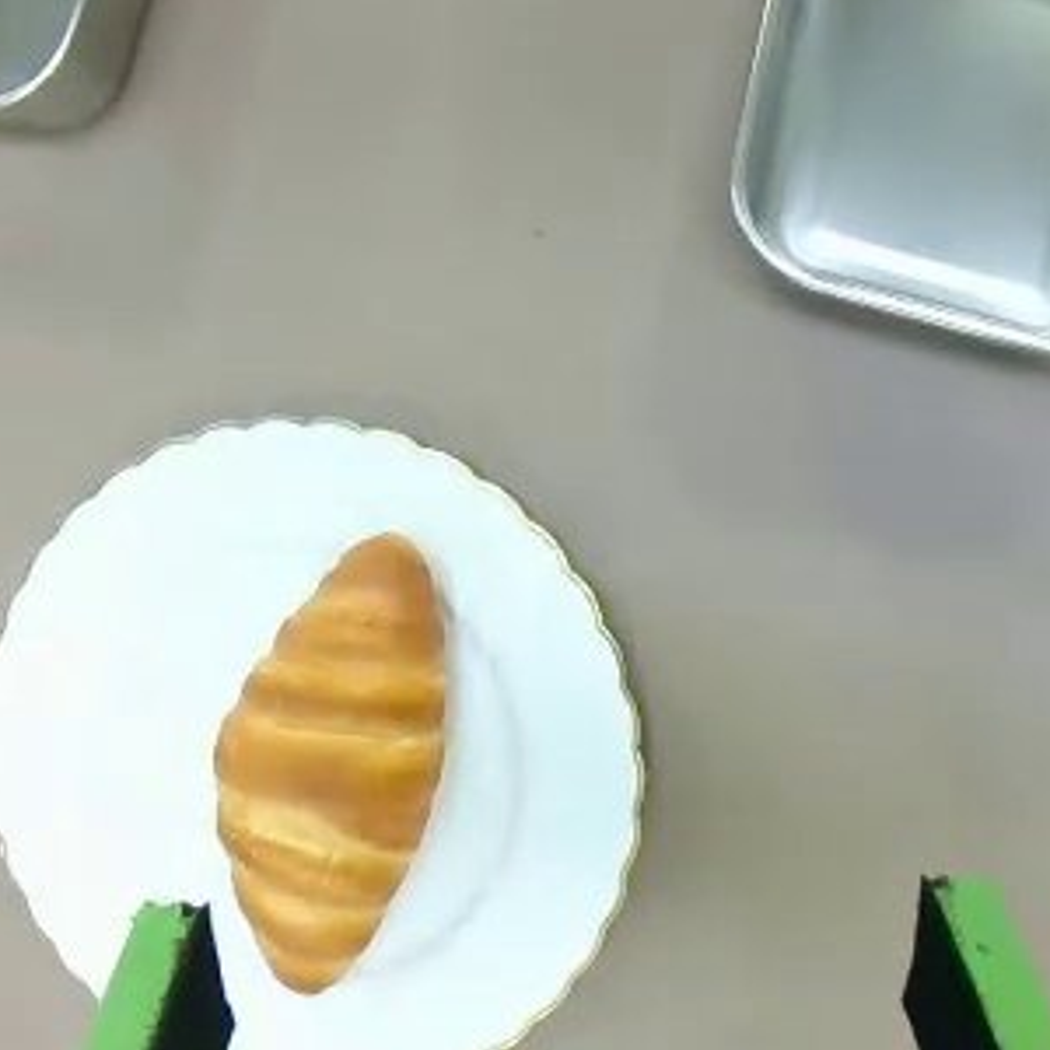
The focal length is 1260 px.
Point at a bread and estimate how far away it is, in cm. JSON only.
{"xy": [330, 761], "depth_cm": 36.3}
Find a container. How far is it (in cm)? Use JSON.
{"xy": [985, 40], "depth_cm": 36.3}
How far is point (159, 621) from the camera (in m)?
0.403
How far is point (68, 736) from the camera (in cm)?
41.0
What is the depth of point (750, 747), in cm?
38.7
